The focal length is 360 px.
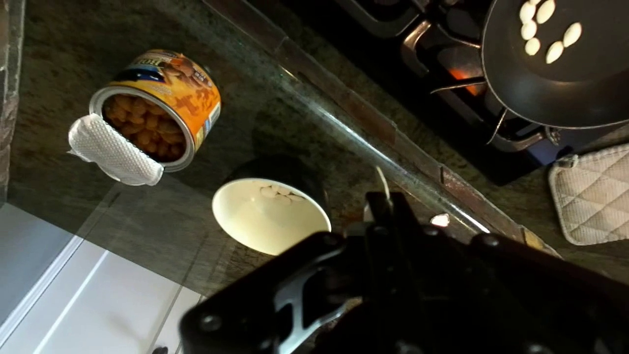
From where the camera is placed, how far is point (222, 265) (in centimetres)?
56.0

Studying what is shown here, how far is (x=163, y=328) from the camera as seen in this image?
1689 millimetres

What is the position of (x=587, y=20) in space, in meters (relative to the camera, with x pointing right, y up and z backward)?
(0.244, 0.142, -0.326)

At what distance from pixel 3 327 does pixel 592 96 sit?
1893mm

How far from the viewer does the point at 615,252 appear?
618 millimetres

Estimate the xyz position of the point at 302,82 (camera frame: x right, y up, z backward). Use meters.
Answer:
(-0.013, 0.085, -0.319)

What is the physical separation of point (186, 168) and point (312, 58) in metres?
0.211

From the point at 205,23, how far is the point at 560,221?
23.41 inches

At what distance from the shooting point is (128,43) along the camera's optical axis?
30.6 centimetres

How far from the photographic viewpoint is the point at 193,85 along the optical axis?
0.956ft

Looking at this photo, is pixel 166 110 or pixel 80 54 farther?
pixel 80 54

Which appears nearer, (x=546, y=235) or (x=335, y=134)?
(x=335, y=134)

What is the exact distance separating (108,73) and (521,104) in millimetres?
397

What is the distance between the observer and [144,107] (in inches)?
11.17

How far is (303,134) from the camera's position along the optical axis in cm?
34.1

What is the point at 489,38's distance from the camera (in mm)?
322

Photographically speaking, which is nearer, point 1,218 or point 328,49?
point 328,49

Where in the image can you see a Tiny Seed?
(383,183)
